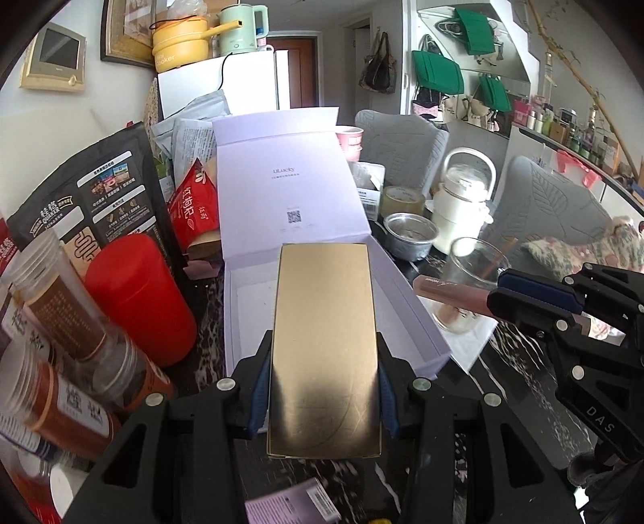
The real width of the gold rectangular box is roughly 4.3 centimetres.
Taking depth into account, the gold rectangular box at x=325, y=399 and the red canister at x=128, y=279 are 21.2 centimetres apart.
